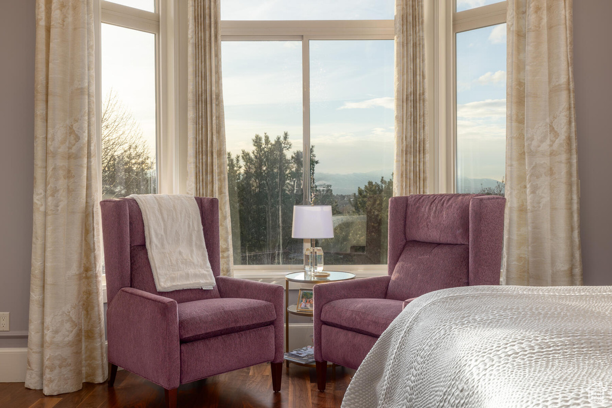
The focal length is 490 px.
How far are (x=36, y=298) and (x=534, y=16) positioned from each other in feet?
11.5

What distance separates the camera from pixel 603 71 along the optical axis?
3.17 m

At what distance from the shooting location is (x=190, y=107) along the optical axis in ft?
11.8

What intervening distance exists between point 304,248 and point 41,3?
2.38m

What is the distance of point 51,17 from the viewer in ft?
9.50

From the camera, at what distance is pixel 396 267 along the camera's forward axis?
122 inches

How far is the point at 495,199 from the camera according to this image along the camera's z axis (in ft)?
8.81

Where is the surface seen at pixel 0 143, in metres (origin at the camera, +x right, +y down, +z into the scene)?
(-1.88, -0.37, 3.03)

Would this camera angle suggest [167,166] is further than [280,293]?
Yes

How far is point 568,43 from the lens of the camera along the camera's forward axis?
3121 millimetres

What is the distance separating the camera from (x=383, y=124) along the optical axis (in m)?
3.88

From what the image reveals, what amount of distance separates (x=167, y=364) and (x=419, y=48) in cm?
277

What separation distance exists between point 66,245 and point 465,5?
3257 mm

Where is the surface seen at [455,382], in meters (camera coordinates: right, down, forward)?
(0.26, 0.31, 0.86)

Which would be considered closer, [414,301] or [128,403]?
[414,301]

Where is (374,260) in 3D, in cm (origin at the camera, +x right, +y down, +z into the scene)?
(54, 45, 388)

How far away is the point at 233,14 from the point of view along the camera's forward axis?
12.6 ft

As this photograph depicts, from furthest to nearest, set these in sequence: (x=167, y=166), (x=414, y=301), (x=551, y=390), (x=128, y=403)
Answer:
(x=167, y=166) > (x=128, y=403) > (x=414, y=301) > (x=551, y=390)

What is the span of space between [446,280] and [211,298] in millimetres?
1410

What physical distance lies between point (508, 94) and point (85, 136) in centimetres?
270

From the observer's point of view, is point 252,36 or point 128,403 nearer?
point 128,403

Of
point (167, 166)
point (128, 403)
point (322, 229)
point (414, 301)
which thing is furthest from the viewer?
point (167, 166)

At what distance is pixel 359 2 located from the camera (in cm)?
386
